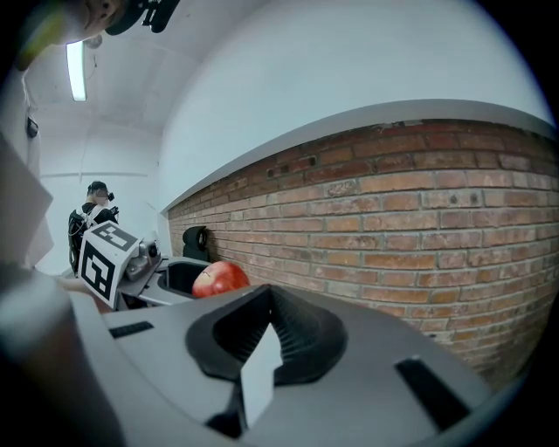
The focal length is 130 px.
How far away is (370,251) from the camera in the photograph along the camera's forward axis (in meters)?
0.348

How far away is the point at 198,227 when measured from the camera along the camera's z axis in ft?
2.730

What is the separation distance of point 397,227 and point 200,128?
1.067 m

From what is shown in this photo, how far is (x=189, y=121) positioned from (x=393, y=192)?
53.16 inches

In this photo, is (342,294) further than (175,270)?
Yes

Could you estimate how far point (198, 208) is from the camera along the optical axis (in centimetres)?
99.8

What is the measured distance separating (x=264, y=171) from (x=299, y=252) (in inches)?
14.78

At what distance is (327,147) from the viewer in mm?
394

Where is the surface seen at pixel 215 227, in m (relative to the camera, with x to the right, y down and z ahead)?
(-0.422, 0.029, 0.852)

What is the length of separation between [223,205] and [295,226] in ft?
1.641

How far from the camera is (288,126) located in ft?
1.065

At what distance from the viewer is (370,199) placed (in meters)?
0.339

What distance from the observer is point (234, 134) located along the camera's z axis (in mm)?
457

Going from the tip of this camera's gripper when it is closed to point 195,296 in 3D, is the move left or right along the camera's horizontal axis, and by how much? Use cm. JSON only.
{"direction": "left", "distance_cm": 8.9}

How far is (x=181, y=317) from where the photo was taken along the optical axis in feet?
0.153

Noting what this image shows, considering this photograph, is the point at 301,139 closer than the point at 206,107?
Yes

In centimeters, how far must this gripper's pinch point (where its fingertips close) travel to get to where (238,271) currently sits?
7.4

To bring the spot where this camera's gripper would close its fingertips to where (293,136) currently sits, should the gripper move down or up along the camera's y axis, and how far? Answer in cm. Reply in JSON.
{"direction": "up", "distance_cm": 31.4}

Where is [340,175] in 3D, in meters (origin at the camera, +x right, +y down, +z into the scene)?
(0.201, -0.154, 0.384)

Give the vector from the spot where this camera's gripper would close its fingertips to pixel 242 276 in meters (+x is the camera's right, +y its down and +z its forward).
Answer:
(-0.039, 0.017, 0.057)

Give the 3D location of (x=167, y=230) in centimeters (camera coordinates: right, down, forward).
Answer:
(-190.5, 13.4, 190.4)

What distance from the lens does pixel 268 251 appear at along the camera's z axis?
58.7cm

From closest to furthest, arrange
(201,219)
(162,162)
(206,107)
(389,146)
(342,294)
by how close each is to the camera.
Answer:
(389,146) < (342,294) < (206,107) < (201,219) < (162,162)

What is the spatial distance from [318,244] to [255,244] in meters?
0.311

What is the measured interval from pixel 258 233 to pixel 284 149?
1.242ft

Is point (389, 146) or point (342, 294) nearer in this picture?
point (389, 146)

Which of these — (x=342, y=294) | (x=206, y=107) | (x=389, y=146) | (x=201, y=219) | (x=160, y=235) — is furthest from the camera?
(x=160, y=235)
